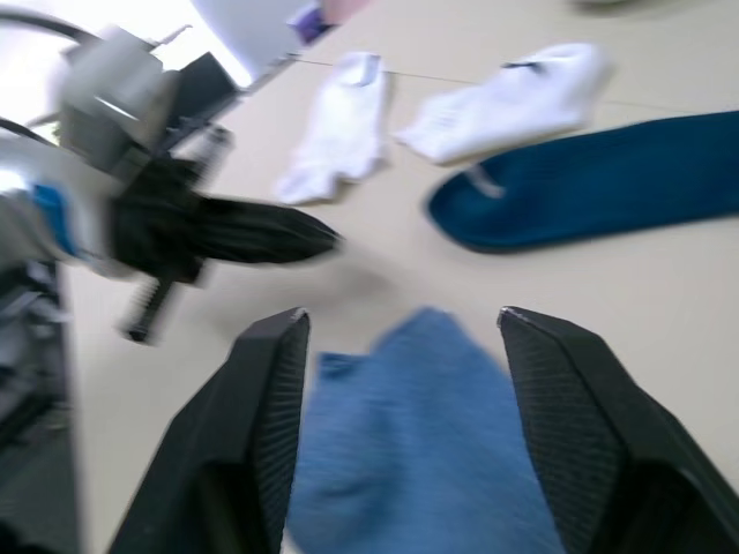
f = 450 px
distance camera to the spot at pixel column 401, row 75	45 centimeters
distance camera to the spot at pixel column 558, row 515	8 centimeters
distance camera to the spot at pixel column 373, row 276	27 centimeters
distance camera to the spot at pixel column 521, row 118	30 centimeters
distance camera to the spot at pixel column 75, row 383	34 centimeters
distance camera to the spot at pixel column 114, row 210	21 centimeters
